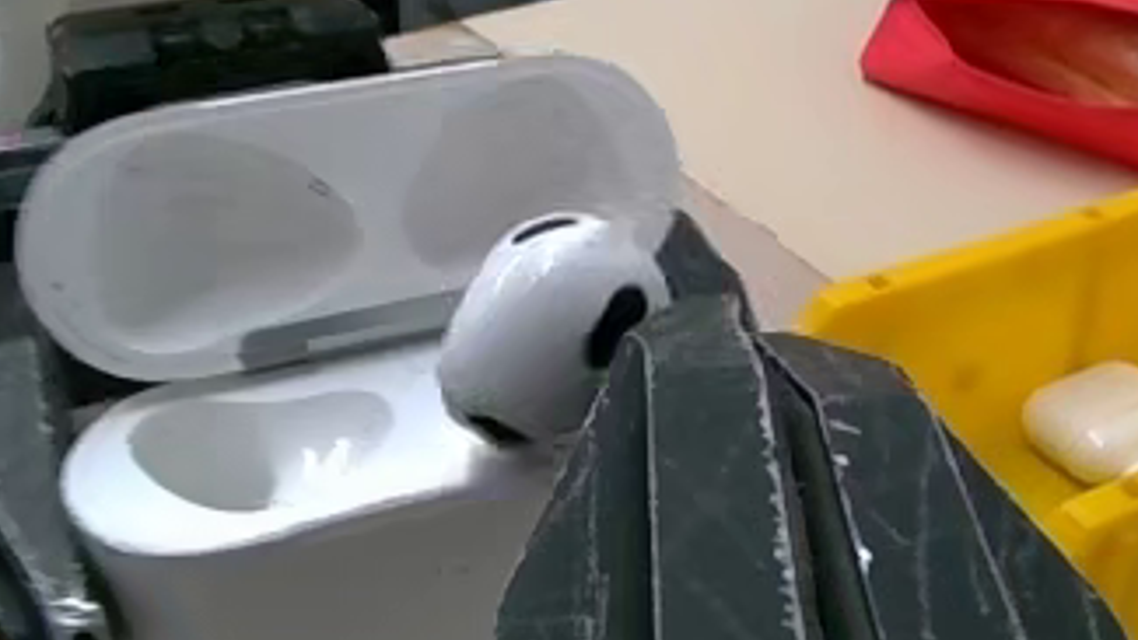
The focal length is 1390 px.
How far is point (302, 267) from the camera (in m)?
0.128
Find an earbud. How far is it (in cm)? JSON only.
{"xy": [569, 285], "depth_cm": 10.5}
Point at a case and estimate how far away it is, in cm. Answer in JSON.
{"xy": [302, 536], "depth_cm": 10.4}
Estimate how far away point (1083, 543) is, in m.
0.319
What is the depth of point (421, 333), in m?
0.129
